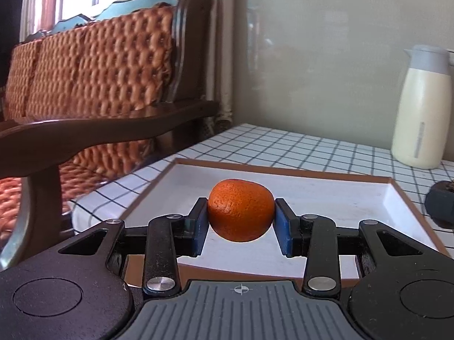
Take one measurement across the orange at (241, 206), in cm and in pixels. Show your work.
Actual size ≈ 3.2 cm
Edges: (236, 241), (245, 180)
Size in the image = √((245 − 236)² + (241 − 180)²) = 62 px
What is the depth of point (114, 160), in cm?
77.0
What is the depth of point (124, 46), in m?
0.773
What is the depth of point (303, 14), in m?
0.710
